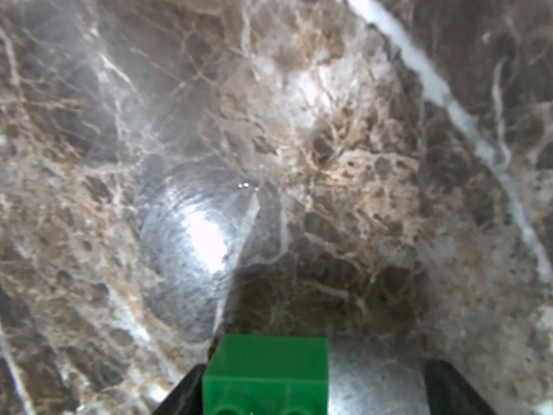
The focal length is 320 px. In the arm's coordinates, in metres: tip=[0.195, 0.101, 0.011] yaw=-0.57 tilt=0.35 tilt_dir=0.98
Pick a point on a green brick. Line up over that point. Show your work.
Green brick: at (264, 391)
Spot straight below the gripper: (316, 375)
Offset right in the picture ≈ -0.013 m
Offset up in the picture ≈ 0.009 m (measured in the arm's xy plane; from this camera angle, the point appears below the landing spot)
Picture right, in the arm's axes = (cos(yaw), sin(yaw)) = (cos(-0.57), sin(-0.57)) = (0.842, -0.540)
Picture up, in the arm's axes = (-sin(yaw), cos(yaw)) = (0.540, 0.842)
Move = offset right × picture right + offset up × picture up = -0.013 × (0.842, -0.540) + 0.009 × (0.540, 0.842) = (-0.006, 0.015) m
Goal = tip + move = (0.195, 0.101) + (-0.006, 0.015) = (0.189, 0.116) m
Distance to move = √((-0.006)² + 0.015²) = 0.016 m
Lined up before moving (within 0.02 m)? 0.016 < 0.02, so yes
